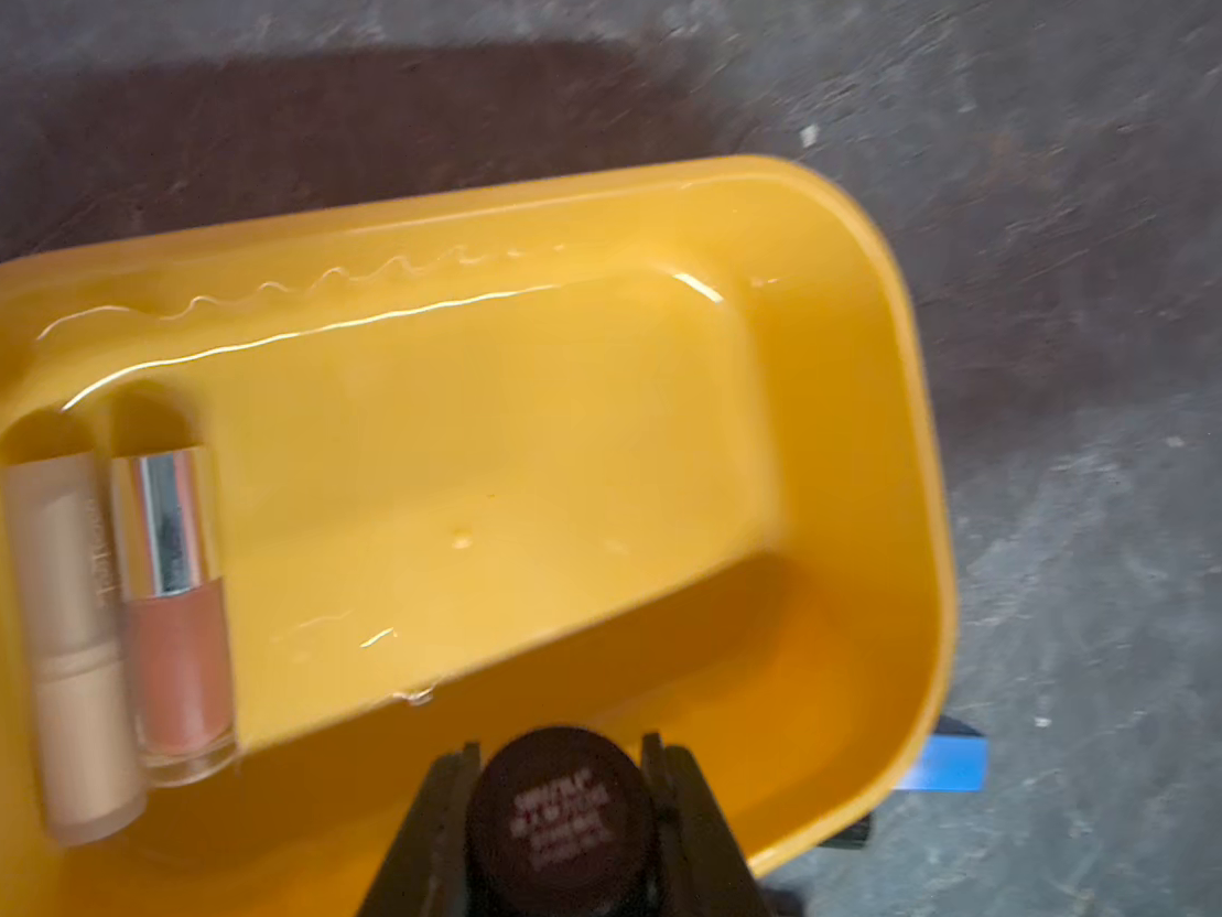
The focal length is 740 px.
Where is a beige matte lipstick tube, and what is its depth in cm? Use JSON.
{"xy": [74, 637], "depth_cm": 17.2}
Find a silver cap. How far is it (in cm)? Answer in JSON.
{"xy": [168, 518], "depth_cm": 17.8}
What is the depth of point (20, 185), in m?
0.19
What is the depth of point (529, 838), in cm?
7.7
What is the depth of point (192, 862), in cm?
19.3
